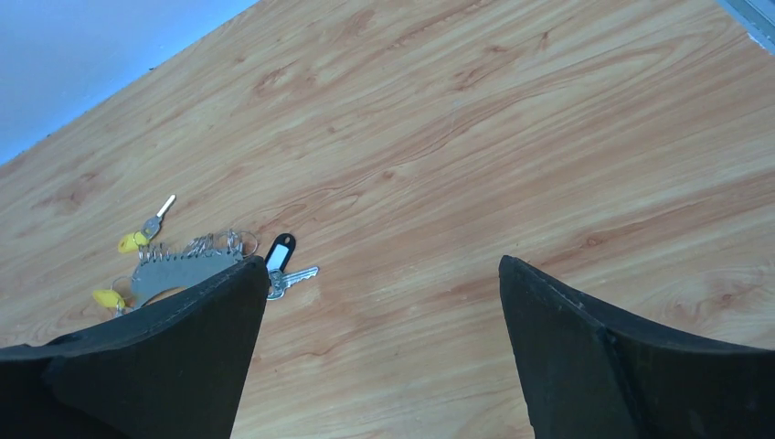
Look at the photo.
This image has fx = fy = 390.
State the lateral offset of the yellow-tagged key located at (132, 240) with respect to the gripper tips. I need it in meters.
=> Left: 0.269 meters
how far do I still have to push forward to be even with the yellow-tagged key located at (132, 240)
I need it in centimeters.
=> 17.0 centimeters
